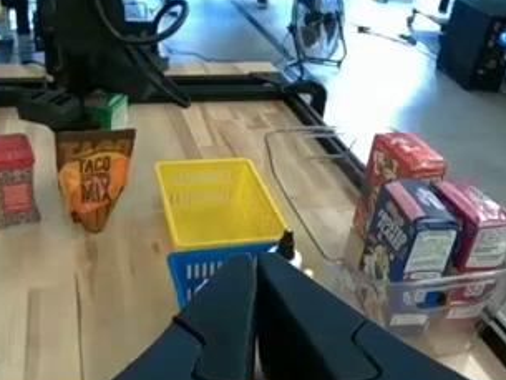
The brown taco-mix pouch at pixel (93,151) to the blue carton at pixel (413,231), how far? Tell me briefly.
Around 12.2 inches, point to point.
Please check if the brown taco-mix pouch at pixel (93,151)'s width goes beyond 4 inches. Return a boolean.
false
I'd like to know which is nearer the camera: the brown taco-mix pouch at pixel (93,151) or the blue carton at pixel (413,231). Tell me briefly.
Going with the blue carton.
